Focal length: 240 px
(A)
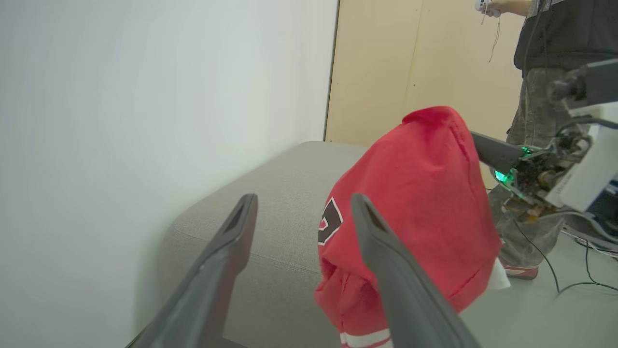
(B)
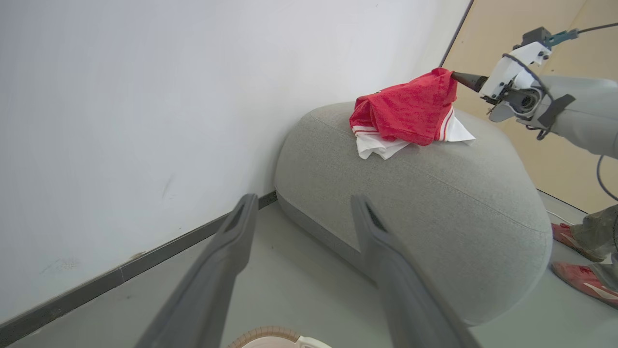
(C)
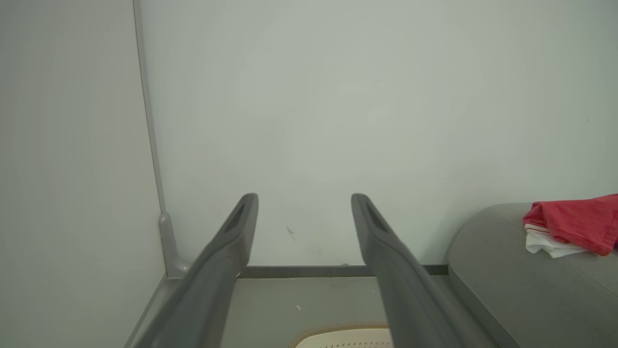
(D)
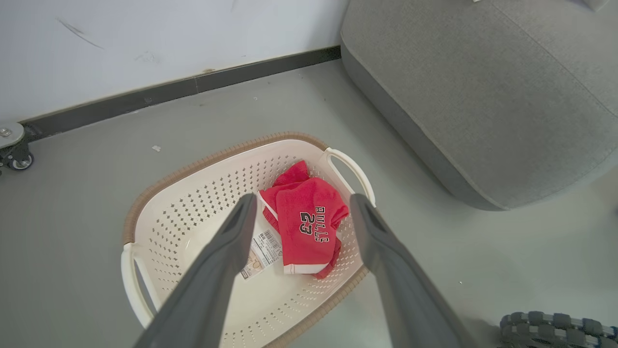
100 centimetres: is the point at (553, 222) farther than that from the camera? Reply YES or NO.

NO

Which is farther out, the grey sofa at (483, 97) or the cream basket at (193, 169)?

The grey sofa

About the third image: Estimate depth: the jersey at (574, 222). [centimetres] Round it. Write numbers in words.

Forty-six centimetres

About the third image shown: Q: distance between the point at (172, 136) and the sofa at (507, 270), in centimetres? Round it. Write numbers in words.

Eighty-seven centimetres

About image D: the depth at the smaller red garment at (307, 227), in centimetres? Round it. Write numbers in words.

Thirty-six centimetres

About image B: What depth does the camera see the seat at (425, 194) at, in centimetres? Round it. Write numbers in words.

Forty-two centimetres

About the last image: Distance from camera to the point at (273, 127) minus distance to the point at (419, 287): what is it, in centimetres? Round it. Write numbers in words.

Forty-nine centimetres

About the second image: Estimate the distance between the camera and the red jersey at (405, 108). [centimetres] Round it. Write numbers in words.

Forty-three centimetres

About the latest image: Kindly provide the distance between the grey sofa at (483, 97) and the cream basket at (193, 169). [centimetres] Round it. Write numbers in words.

Forty-six centimetres

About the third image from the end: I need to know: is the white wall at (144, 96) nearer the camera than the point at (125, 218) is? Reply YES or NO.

YES

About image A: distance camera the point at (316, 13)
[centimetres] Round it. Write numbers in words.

One hundred twenty-five centimetres

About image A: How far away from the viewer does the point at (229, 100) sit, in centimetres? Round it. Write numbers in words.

Seventy-one centimetres

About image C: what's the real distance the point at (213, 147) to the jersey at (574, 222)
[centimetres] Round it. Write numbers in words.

Eighty centimetres

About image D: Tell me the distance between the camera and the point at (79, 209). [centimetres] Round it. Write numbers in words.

Thirty-eight centimetres

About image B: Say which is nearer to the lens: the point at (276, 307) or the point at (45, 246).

The point at (45, 246)

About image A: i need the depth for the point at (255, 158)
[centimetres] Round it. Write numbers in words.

Ninety-two centimetres

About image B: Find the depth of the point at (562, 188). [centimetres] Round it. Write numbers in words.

One hundred fifty-nine centimetres

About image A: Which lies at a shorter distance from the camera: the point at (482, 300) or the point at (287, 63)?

The point at (482, 300)

